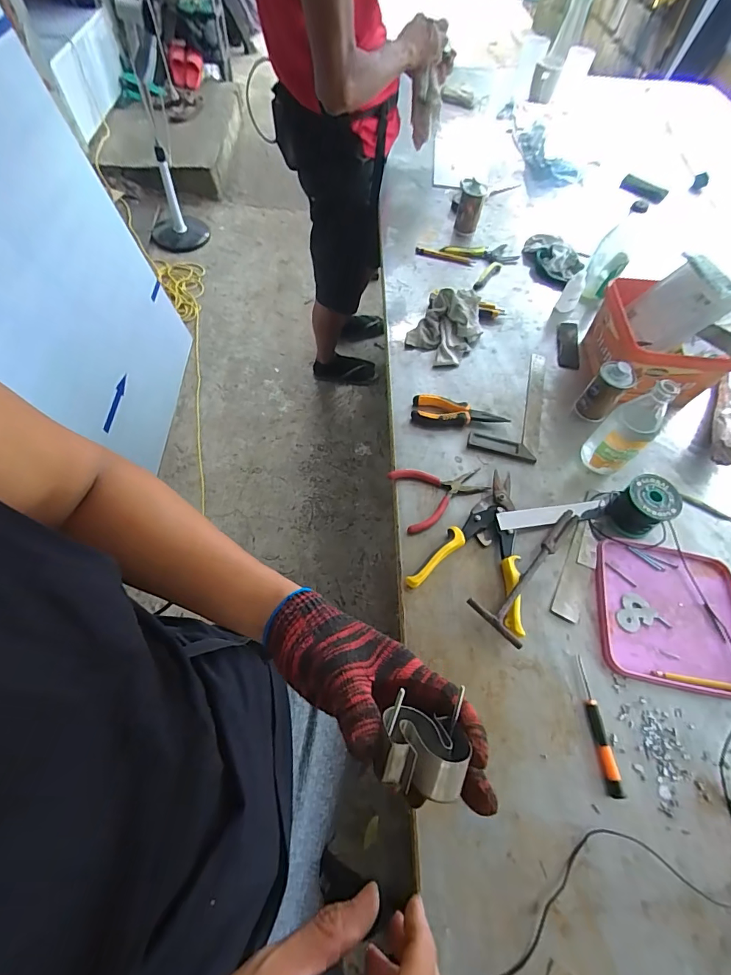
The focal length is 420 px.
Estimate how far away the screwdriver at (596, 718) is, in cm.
49.2
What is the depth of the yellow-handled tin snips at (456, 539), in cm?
59.6
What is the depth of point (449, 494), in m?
0.629
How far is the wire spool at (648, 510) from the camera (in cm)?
60.7
